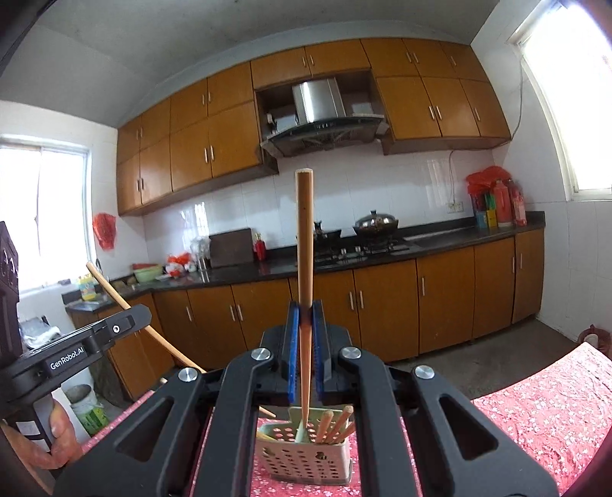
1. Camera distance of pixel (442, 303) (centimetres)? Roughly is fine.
Maybe 127 centimetres.
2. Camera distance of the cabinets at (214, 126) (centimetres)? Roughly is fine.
Maybe 156 centimetres.
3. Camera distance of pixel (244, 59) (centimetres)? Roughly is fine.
Maybe 153 centimetres.
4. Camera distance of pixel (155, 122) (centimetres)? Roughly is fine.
Maybe 165 centimetres.
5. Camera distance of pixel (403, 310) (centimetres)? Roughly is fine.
Maybe 131 centimetres.
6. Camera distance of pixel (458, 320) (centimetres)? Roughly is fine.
Maybe 126 centimetres.
